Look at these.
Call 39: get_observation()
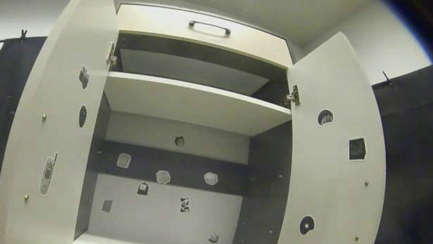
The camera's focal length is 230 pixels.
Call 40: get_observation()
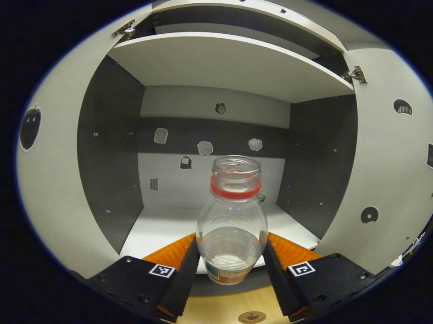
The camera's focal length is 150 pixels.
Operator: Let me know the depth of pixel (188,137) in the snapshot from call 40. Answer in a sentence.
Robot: From the lens, pixel (188,137) in the snapshot from call 40 is about 400 millimetres away.
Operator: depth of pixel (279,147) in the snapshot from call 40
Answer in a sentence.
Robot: Pixel (279,147) in the snapshot from call 40 sits 460 millimetres from the camera.
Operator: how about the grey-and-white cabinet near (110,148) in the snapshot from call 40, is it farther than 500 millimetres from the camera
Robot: no
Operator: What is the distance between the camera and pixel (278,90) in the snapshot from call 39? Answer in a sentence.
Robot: Pixel (278,90) in the snapshot from call 39 is at a depth of 688 millimetres.
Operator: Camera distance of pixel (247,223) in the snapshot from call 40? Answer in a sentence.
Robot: In camera coordinates, pixel (247,223) in the snapshot from call 40 has a depth of 87 millimetres.
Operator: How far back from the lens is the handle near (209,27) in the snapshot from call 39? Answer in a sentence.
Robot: Along the camera's viewing axis, the handle near (209,27) in the snapshot from call 39 is 611 millimetres out.
